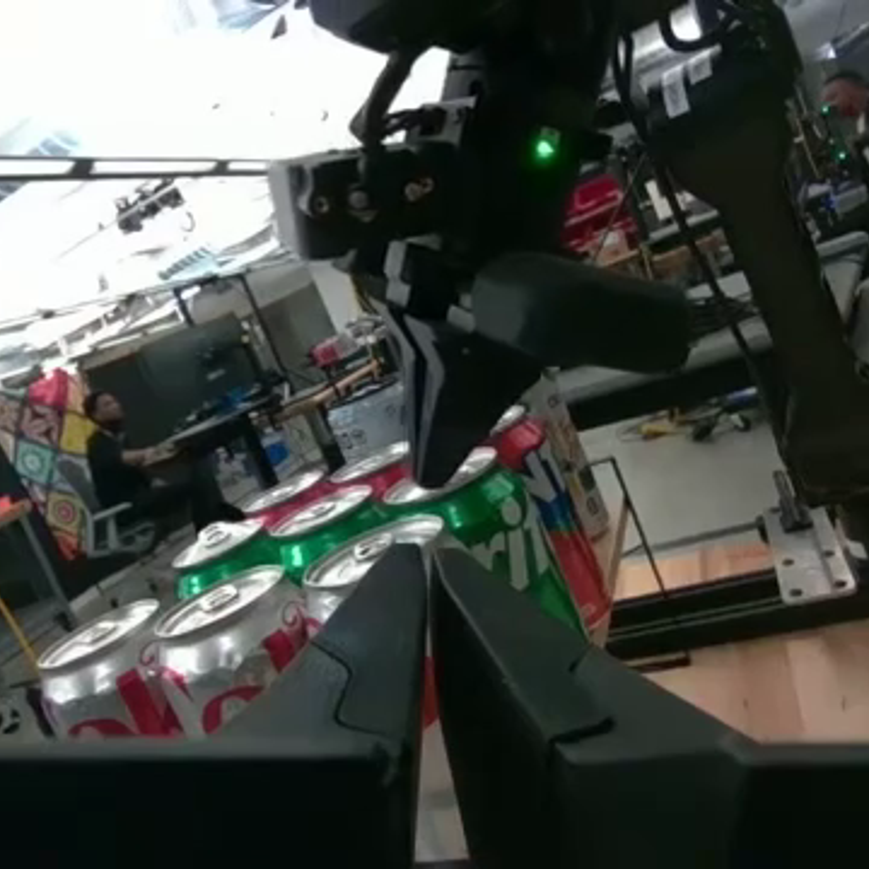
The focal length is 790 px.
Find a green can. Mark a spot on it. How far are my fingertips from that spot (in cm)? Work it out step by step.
Where the fingertips would meet: at (427, 578), depth ≈ 11.0 cm
Green can: at (232, 546), depth ≈ 38.7 cm
Forward = object depth - fingertip depth = 38.7 - 11.0 = 27.7 cm
Right of the fingertips ≈ -7.0 cm
Down from the fingertips ≈ 3.3 cm
Total distance = √(forward² + right² + down²) = √(27.7² + (-7.0)² + 3.3²) = 28.8 cm
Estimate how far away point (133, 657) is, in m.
0.308
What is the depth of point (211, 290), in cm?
502.3
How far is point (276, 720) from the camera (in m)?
0.060
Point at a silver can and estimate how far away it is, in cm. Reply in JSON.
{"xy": [232, 631], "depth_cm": 27.7}
